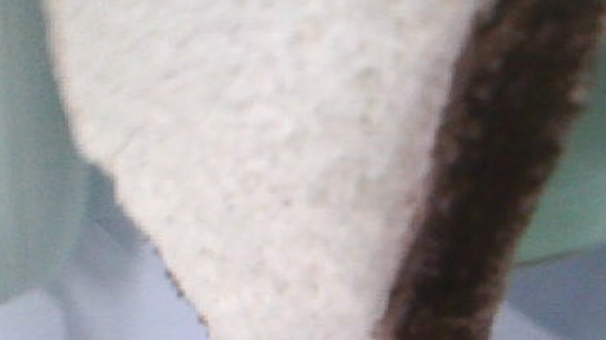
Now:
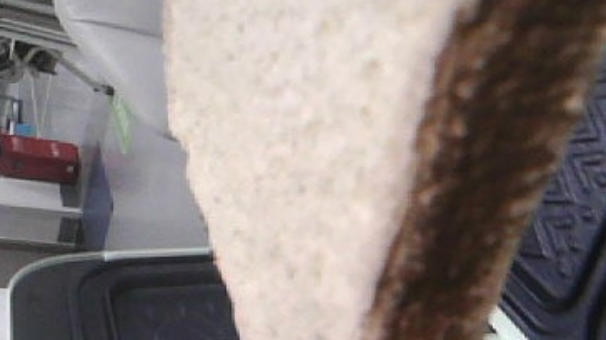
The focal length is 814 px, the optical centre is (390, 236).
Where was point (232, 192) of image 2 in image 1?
moved
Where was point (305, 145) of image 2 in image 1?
moved
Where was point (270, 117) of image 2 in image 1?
moved
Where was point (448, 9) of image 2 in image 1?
moved
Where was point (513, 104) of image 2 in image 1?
on the gripper
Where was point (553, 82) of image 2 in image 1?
on the gripper
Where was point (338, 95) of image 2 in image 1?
moved
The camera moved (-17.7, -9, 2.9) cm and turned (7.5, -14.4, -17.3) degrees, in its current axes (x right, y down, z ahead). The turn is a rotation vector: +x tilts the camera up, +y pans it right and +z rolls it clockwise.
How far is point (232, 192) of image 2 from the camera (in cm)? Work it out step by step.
Same point in image 1: it moved, so can't triangulate
Estimated depth ≈ 15.8 cm
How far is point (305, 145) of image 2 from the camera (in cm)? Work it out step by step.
Same point in image 1: it moved, so can't triangulate
Estimated depth ≈ 11.7 cm
